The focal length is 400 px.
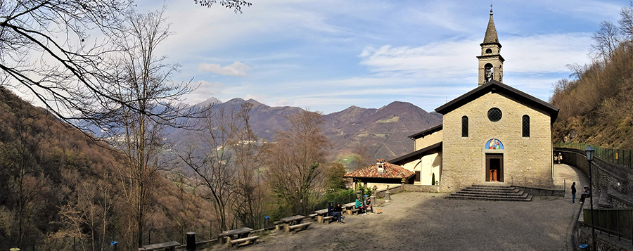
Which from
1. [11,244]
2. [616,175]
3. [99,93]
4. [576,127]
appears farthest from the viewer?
[576,127]

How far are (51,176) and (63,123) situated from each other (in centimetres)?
3309

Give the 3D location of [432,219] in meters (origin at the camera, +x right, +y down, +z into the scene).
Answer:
(5.48, 4.43, 18.73)

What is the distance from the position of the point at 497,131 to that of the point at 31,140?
32291mm

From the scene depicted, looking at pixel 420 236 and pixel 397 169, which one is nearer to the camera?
pixel 420 236

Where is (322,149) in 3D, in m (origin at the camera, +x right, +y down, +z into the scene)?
(0.66, 2.62, 43.31)

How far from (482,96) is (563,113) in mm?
47164

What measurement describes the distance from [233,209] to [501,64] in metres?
23.3

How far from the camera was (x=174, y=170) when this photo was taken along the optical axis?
74.4 feet

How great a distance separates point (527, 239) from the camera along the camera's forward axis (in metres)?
14.8

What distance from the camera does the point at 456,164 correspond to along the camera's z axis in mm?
27250

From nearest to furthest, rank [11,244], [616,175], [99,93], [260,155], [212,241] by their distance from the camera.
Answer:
[99,93]
[212,241]
[616,175]
[11,244]
[260,155]

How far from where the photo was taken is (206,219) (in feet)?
125

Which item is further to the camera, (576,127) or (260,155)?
(576,127)

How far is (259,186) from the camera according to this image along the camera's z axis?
33562mm

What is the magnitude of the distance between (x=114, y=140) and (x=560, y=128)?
6742 cm

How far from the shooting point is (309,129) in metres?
40.5

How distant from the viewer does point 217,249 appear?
13930 mm

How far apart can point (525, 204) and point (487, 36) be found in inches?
552

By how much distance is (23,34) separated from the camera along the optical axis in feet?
18.5

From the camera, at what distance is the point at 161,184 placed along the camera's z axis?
4297 centimetres

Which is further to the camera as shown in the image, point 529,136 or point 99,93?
point 529,136

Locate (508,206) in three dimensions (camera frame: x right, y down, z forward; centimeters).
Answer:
(1058, 447, 2183)
